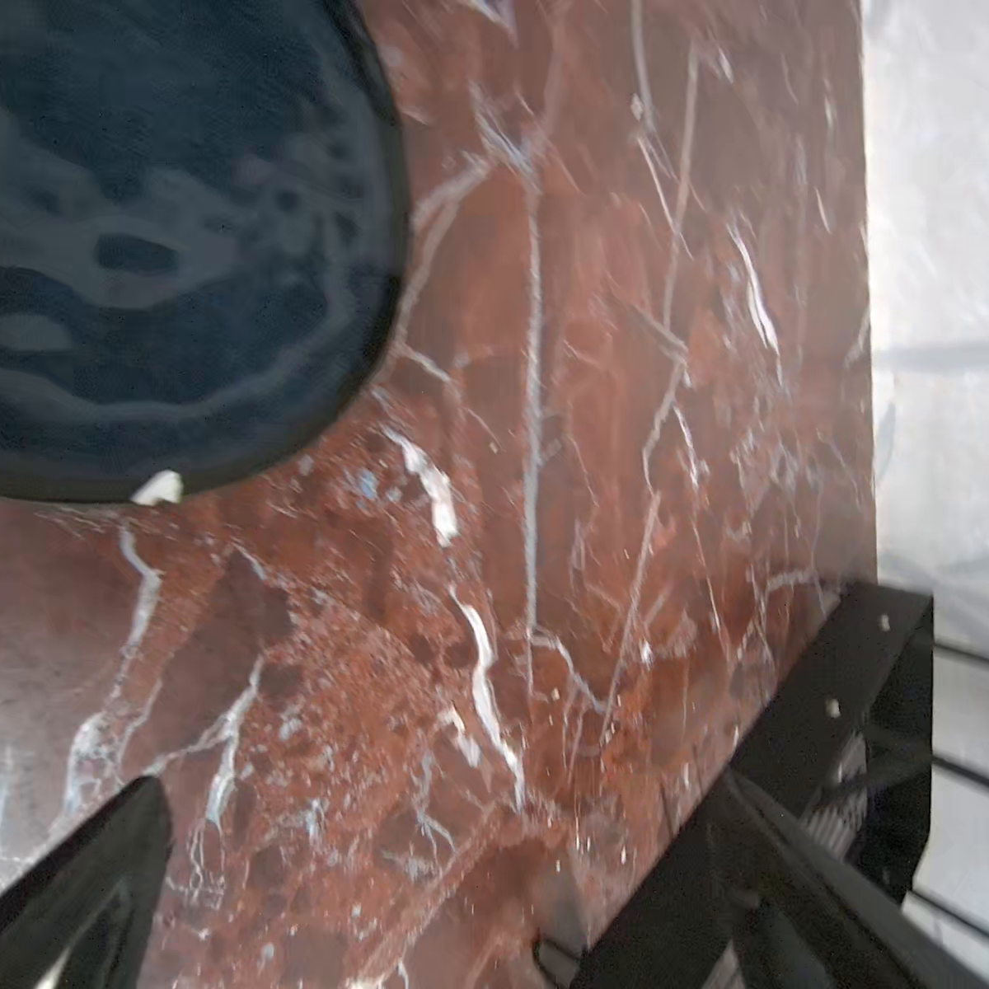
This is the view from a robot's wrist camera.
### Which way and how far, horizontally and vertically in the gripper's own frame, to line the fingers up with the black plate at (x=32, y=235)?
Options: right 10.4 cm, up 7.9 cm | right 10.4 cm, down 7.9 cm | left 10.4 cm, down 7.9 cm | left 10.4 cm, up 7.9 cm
left 10.4 cm, up 7.9 cm

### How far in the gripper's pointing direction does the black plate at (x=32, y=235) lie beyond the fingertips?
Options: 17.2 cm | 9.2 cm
9.2 cm

